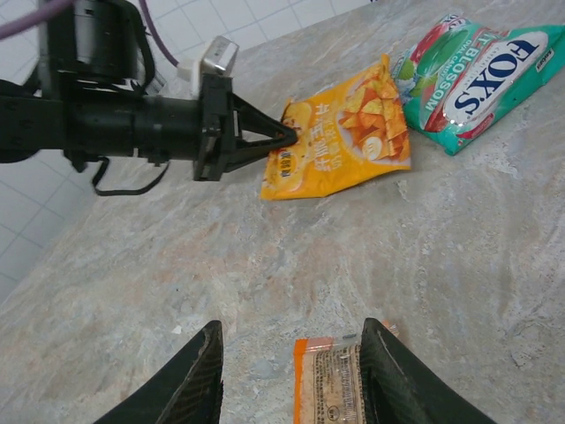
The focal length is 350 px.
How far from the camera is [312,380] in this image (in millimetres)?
228

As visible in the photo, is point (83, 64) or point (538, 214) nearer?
point (538, 214)

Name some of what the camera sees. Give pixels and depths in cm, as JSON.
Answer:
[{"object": "yellow-orange corn chip packet", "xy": [344, 137], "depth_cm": 32.3}, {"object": "small orange bar", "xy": [328, 384], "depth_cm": 22.0}]

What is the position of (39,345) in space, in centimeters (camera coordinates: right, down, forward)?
(-31.0, 16.7, 42.9)

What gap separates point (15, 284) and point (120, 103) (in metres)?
0.53

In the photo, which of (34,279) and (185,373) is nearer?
(185,373)

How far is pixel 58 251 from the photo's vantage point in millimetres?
566

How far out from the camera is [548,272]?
0.21m

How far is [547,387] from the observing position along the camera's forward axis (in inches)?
6.97

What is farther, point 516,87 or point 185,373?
point 516,87

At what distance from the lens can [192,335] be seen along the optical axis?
1.037ft

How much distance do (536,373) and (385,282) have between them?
0.329 feet

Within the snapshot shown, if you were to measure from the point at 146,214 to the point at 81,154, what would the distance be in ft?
0.70

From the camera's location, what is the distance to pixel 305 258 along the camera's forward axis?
1.000ft

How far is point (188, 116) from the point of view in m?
0.30

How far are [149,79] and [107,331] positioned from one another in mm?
273

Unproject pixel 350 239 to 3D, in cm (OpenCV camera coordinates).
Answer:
(5.5, 2.3, 29.3)

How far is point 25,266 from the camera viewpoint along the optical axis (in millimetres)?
629
